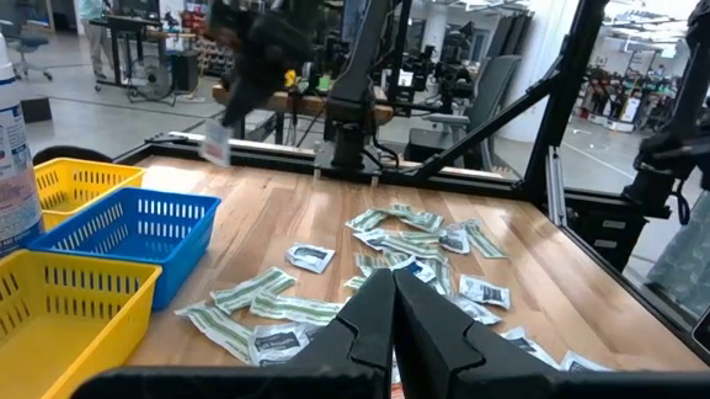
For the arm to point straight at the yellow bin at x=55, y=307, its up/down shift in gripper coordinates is 116mm down.
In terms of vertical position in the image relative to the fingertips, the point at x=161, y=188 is further up.
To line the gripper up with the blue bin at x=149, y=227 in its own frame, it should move 248mm to the left and 101mm down.
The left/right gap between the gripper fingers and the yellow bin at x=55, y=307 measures 254mm to the left.
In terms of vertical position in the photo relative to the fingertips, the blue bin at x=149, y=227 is further up.
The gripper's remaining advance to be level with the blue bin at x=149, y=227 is 329mm.
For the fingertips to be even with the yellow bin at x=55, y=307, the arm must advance 181mm.
